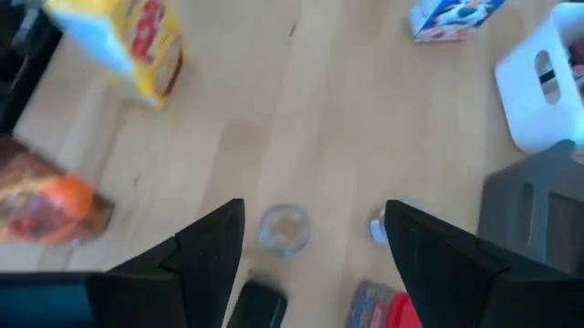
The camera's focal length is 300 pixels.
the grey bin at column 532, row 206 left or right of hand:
Right
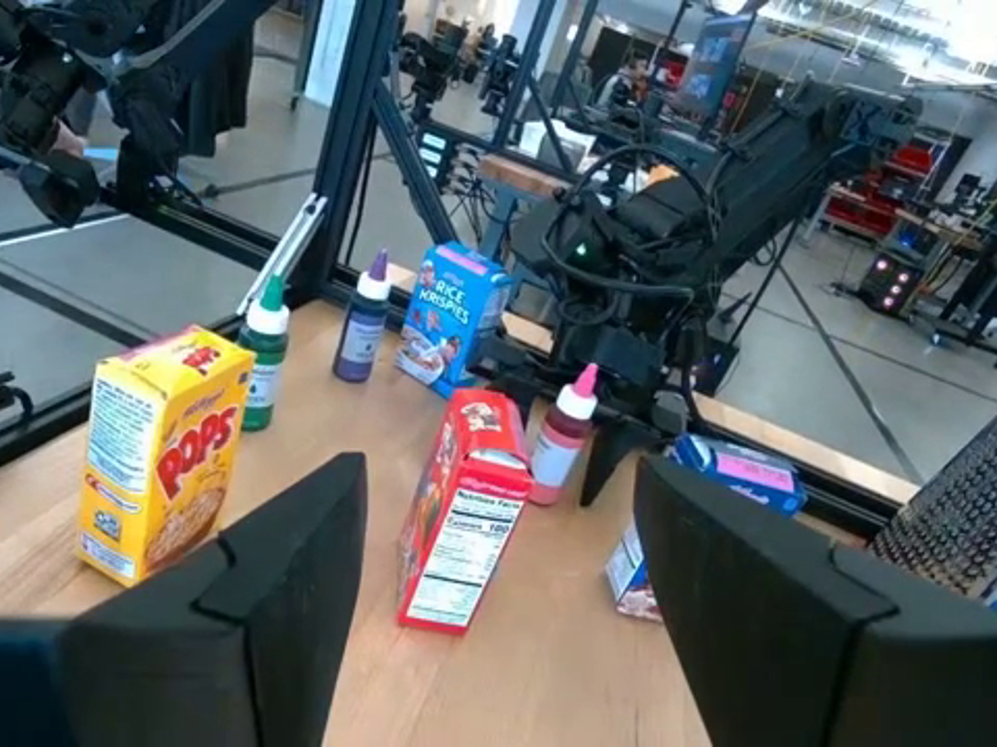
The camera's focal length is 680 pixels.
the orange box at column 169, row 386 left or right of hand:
Left
